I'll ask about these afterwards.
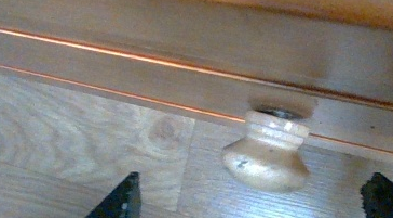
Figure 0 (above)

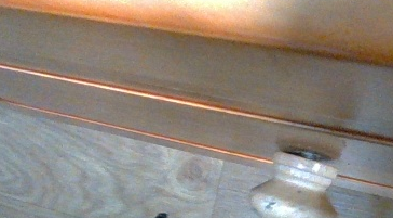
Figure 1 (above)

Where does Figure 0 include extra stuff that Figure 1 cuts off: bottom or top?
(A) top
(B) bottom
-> B
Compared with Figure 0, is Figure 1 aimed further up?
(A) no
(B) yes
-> B
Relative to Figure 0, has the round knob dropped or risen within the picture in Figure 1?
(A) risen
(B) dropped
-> B
